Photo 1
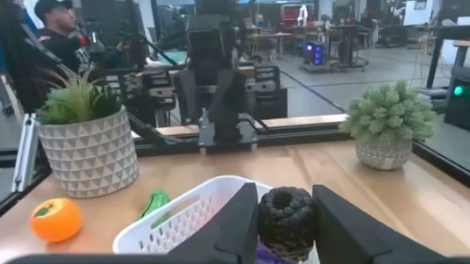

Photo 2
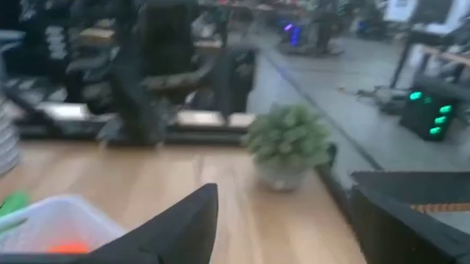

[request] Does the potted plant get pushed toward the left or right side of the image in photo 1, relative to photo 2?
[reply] right
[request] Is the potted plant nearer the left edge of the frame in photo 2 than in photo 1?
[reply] yes
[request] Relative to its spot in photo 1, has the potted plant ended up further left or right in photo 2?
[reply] left
